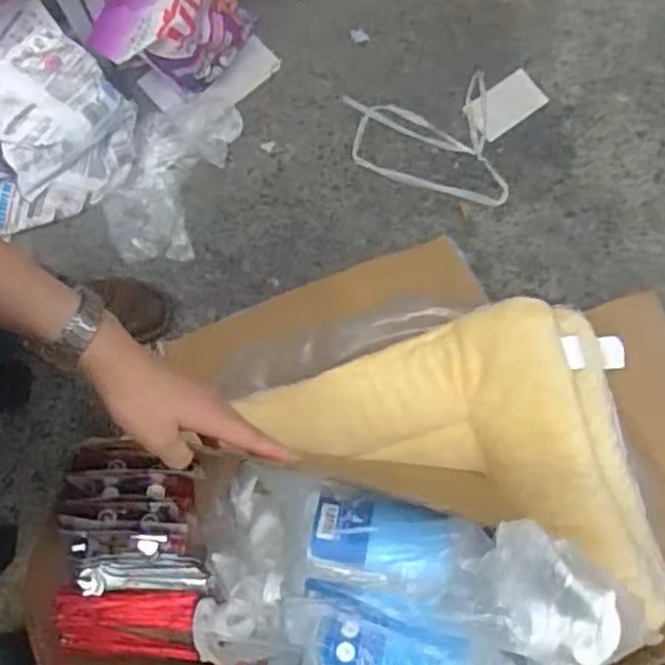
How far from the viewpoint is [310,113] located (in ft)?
4.099

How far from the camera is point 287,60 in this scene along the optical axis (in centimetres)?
127.9

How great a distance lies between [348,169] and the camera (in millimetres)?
1232

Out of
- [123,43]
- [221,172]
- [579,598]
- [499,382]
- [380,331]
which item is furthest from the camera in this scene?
[221,172]

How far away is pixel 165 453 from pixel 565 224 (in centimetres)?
93.1

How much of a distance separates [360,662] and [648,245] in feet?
3.082

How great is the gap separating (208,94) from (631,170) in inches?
28.33

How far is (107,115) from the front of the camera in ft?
3.823

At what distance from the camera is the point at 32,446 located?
1154 mm

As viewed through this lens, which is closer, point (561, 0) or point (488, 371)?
point (488, 371)

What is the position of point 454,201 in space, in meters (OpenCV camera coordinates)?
(0.200, -0.218, 1.229)

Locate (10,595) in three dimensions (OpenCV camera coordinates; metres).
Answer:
(-0.481, 0.390, 1.109)

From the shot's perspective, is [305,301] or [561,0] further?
[561,0]

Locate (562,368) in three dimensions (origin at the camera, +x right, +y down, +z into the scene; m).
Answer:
(0.205, 0.031, 0.687)

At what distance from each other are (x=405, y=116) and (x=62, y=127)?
56.6 centimetres

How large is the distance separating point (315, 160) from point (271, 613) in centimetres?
79.8

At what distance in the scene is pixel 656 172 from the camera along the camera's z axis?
1251mm

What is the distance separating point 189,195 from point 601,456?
2.537 feet

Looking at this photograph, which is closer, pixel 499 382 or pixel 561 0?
pixel 499 382

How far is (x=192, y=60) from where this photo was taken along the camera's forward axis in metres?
1.149

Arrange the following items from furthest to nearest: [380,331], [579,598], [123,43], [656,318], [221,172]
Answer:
[221,172] > [123,43] > [656,318] > [380,331] > [579,598]

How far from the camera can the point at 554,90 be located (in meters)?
1.272

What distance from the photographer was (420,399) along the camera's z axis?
721mm
